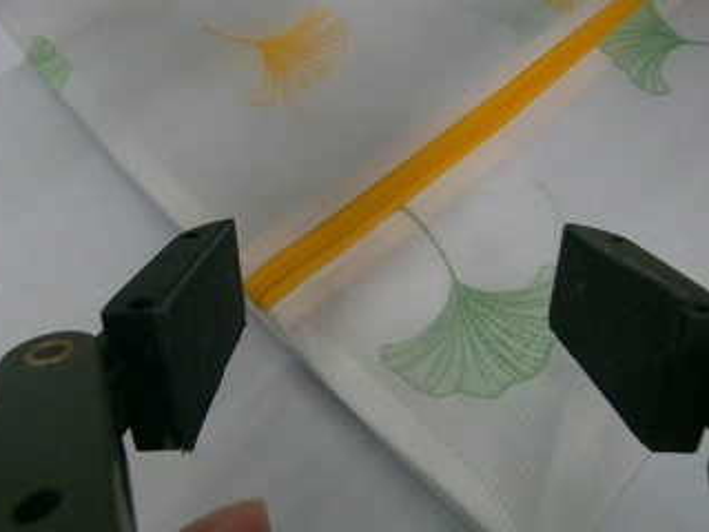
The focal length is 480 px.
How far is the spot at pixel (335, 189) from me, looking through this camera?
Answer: 15.7 cm.
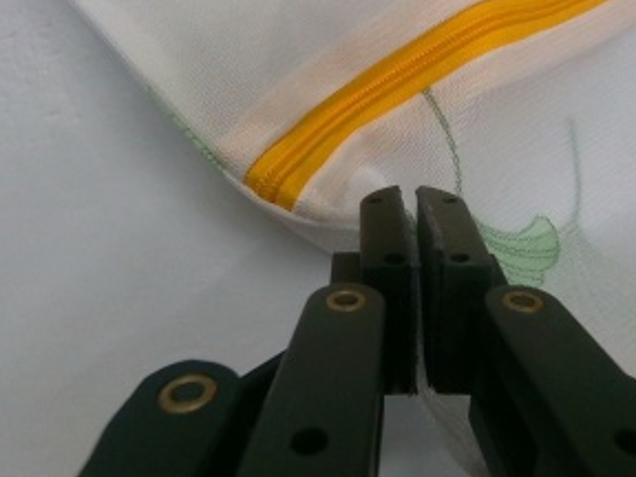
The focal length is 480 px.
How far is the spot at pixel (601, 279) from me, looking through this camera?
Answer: 10.9 cm.
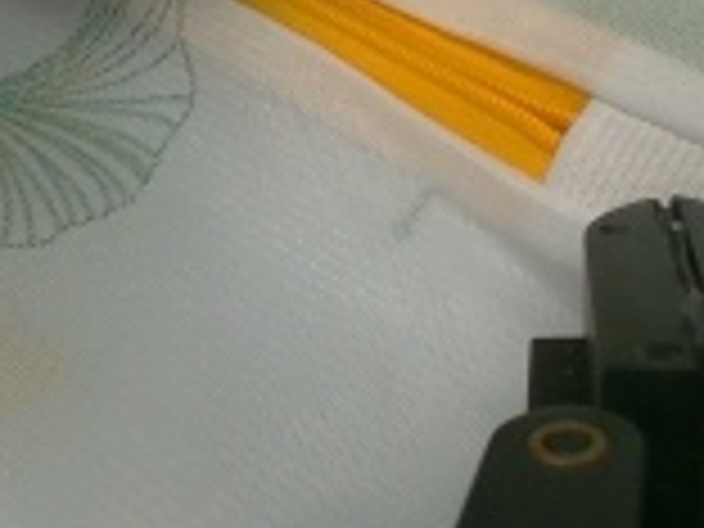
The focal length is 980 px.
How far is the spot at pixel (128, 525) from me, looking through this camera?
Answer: 12.6 cm.
